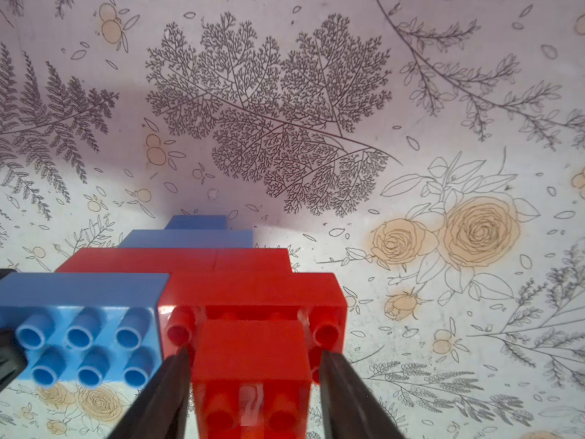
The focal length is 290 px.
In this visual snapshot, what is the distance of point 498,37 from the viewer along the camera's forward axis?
0.446 ft

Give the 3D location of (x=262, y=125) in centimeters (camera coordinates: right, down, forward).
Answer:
(-1.6, -4.5, 14.5)

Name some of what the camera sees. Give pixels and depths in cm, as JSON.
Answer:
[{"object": "red brick", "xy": [251, 385], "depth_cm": 7.8}]

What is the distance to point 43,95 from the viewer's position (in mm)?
135

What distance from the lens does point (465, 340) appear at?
19.1 cm

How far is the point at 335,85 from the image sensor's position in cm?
14.0

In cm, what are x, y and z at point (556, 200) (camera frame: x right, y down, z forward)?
(12.8, -0.9, 16.2)

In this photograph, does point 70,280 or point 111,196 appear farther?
point 111,196

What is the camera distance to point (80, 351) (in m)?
0.09

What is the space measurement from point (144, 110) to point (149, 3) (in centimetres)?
4.6

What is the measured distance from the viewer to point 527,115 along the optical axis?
14.8 cm

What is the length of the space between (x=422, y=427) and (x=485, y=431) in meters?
0.04

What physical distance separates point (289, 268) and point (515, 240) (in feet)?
0.42

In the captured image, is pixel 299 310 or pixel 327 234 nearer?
pixel 299 310

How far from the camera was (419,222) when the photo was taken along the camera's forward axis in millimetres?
165

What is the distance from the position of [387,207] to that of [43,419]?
31.2 centimetres

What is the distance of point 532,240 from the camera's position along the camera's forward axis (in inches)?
6.68

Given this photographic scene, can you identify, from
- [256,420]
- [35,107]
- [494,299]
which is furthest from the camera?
[494,299]
